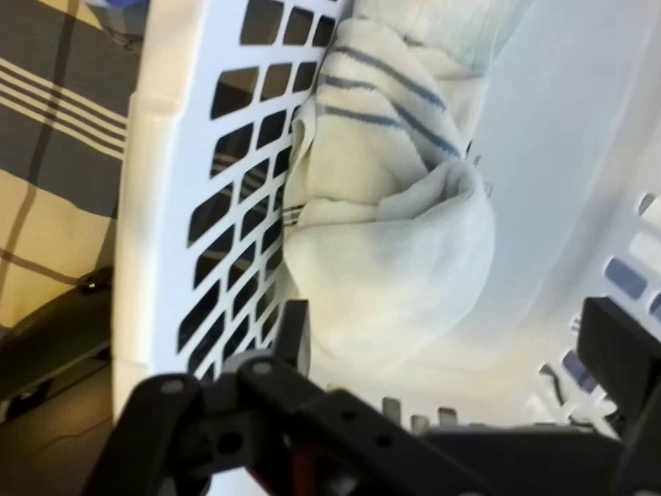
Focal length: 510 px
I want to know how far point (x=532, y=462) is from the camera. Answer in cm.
Approximately 9 centimeters.
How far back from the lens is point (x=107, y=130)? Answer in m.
It's about 0.46 meters away.
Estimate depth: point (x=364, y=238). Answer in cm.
Maybe 29 centimeters.
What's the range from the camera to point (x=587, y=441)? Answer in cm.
It's roughly 9 centimeters from the lens.
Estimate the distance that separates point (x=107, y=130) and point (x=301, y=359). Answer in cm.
40 centimeters or so.
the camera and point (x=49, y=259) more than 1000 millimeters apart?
nope
